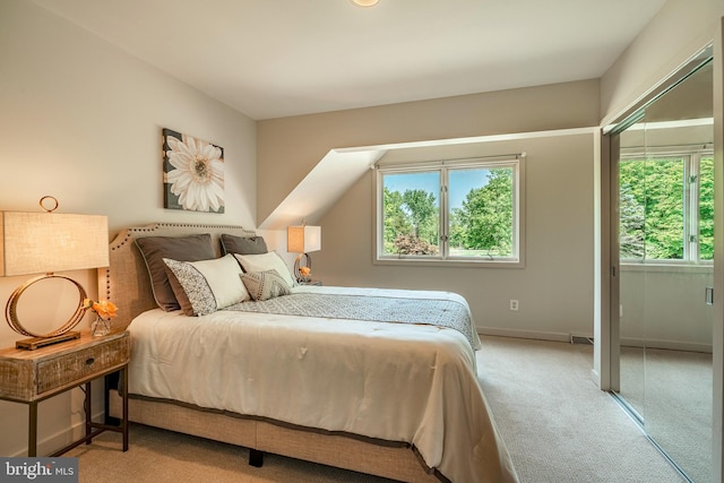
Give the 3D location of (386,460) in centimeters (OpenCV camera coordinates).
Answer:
(11, 103, 159)

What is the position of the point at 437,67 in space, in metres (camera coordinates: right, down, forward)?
(0.56, -1.31, 2.54)

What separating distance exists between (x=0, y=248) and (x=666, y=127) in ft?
11.1

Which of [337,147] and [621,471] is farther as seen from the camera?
[337,147]

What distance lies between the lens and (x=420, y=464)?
1.55 metres

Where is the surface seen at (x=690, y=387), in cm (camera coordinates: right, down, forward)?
(168, 74, 173)

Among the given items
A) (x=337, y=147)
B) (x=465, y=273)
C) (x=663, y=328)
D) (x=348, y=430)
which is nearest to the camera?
(x=348, y=430)

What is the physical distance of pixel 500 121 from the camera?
2934 mm

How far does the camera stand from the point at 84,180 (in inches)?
82.1

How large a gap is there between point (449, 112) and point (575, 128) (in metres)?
1.02

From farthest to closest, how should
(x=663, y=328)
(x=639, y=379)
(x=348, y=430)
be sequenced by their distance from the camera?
(x=639, y=379)
(x=663, y=328)
(x=348, y=430)

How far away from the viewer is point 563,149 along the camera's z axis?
387 cm

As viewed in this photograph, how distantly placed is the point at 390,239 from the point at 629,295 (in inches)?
108

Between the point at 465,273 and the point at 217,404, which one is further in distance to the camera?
the point at 465,273

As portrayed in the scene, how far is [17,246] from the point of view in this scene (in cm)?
148

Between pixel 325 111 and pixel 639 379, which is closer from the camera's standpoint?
pixel 639 379

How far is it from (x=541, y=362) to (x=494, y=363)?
1.51 feet

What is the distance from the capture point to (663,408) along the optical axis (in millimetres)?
1971

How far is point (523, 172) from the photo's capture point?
4.00 meters

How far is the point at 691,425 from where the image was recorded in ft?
5.66

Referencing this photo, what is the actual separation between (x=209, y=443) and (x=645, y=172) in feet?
10.5

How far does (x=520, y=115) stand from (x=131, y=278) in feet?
10.6

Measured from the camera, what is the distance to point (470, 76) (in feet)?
8.81
